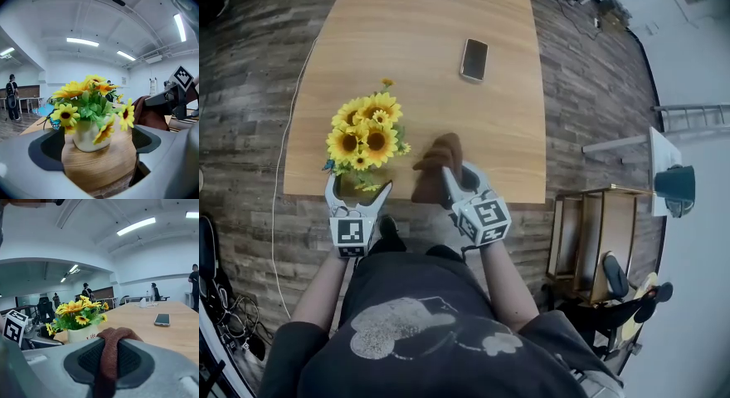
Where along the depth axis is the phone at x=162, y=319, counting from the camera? Roughly 27 centimetres.
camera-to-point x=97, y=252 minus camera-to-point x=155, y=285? Roughly 85 centimetres.
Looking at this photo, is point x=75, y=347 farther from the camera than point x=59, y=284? Nope.
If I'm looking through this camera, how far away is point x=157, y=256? Roughly 194 centimetres.
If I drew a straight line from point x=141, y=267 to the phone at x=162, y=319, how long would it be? Roughly 310 centimetres.
